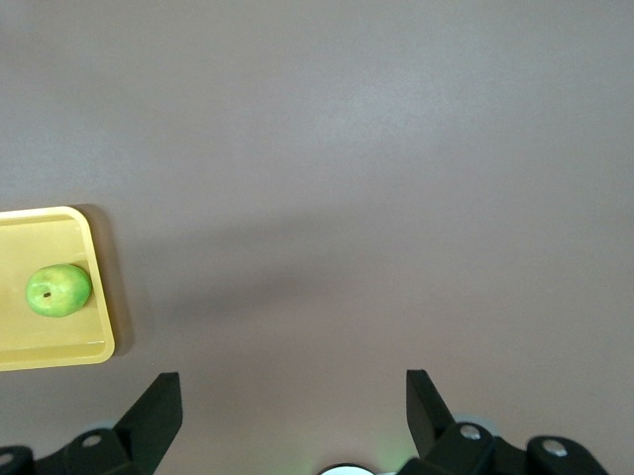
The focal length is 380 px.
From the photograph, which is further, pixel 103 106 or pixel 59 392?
pixel 59 392

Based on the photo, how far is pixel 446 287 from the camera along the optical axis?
61.7cm

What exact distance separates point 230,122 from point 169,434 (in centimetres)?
50.9

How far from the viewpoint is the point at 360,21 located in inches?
21.23

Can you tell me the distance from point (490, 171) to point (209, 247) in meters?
0.453

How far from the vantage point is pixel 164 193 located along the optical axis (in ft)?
1.971

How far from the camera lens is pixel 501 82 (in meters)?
0.550

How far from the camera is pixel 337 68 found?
0.554m

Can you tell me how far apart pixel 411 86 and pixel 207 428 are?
2.200ft

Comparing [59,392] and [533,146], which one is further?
[59,392]

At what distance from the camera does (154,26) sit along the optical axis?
550 mm

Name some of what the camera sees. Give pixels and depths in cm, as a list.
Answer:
- apple (57, 290): 56.9 cm
- tray (50, 351): 65.1 cm

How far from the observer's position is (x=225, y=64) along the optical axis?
55.8 cm

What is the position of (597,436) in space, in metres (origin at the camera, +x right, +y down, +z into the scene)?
(0.487, 0.346, 0.665)

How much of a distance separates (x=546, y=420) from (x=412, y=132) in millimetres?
548

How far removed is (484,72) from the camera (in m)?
0.548

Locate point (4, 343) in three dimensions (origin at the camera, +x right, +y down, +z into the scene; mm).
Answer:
(-546, 182, 659)

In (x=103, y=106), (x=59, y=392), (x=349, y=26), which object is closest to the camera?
(x=349, y=26)
